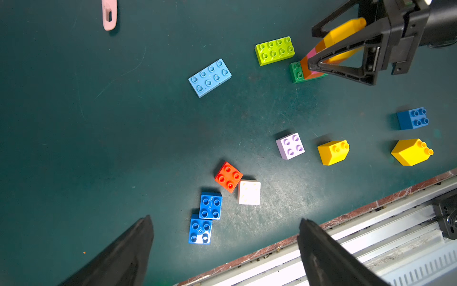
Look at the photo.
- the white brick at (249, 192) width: 3.4 cm
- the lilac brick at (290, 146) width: 3.7 cm
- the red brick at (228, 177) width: 3.3 cm
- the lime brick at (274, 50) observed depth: 26.1 cm
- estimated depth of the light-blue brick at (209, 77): 25.4 cm
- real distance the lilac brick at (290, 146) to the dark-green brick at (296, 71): 11.8 cm
